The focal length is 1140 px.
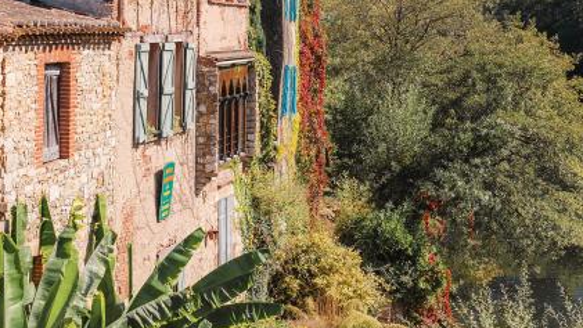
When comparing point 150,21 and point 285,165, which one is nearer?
point 150,21

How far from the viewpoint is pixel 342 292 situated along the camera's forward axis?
23288 millimetres

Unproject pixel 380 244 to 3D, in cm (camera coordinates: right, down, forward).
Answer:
(220, 199, 2825)

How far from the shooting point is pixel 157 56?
17.5 m

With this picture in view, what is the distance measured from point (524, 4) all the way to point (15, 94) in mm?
63598

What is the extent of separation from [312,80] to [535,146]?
260 inches

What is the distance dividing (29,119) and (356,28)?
28.4 meters

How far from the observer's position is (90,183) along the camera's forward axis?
14645mm

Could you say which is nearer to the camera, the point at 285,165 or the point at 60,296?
the point at 60,296

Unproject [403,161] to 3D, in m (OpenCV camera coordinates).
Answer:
(3.24, -0.08, 32.89)

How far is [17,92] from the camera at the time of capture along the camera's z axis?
12291 mm

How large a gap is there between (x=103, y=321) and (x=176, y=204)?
6141 millimetres

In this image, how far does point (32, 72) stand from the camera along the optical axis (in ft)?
41.5

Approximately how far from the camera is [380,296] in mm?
25614

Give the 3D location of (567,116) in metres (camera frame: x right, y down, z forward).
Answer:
(8.22, -1.40, 33.93)

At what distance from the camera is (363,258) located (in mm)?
28097

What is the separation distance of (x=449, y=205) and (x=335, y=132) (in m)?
4.79

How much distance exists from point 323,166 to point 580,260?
1294 centimetres

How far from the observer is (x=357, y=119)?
114ft

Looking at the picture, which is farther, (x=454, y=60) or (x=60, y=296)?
(x=454, y=60)

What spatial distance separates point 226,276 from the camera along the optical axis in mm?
14080

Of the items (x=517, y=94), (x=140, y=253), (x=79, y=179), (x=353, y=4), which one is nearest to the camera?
(x=79, y=179)

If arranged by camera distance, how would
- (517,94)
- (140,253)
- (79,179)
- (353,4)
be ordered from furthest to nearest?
(353,4) > (517,94) > (140,253) > (79,179)
